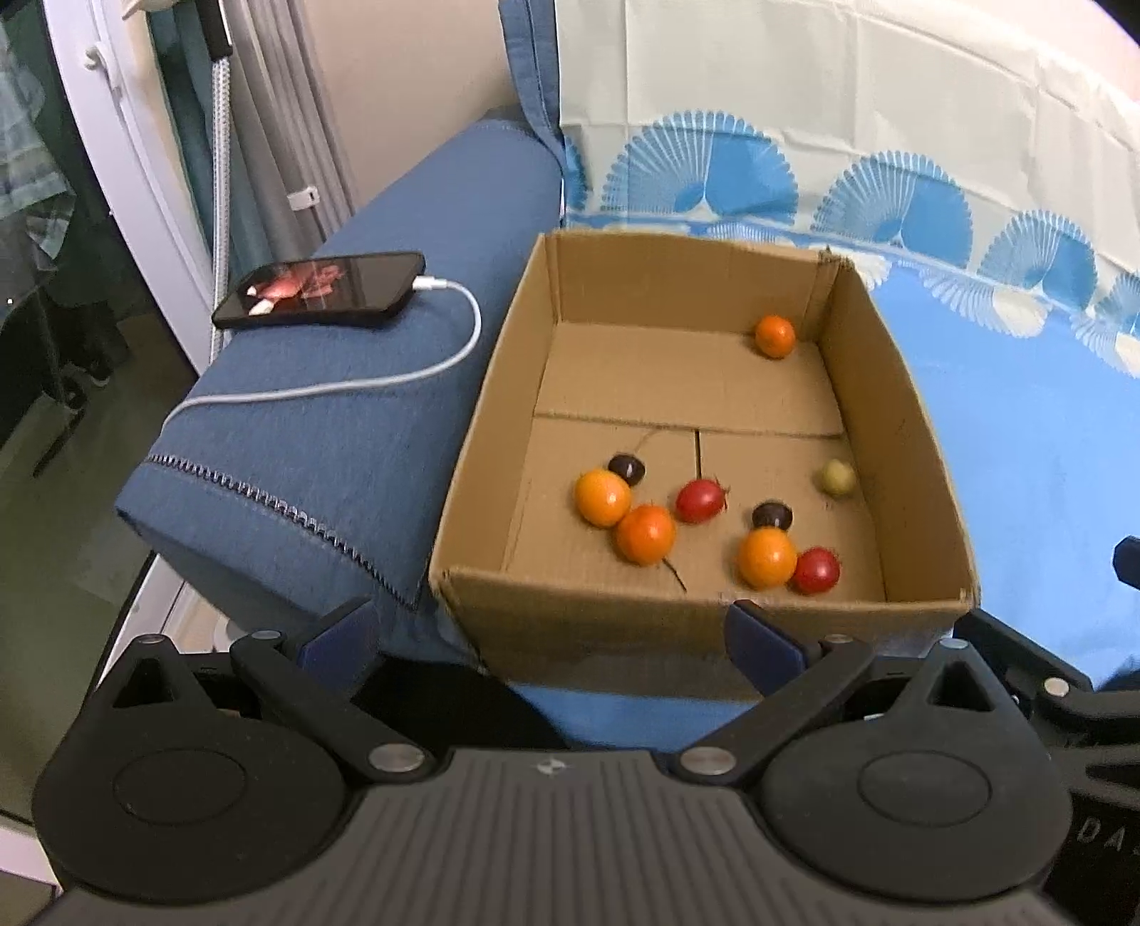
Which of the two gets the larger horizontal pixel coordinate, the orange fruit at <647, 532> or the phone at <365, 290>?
the orange fruit
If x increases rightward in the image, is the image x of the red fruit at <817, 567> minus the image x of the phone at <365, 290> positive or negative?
positive
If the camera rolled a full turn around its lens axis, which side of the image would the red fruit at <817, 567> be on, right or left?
right
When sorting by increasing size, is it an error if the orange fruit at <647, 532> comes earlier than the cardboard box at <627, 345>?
no
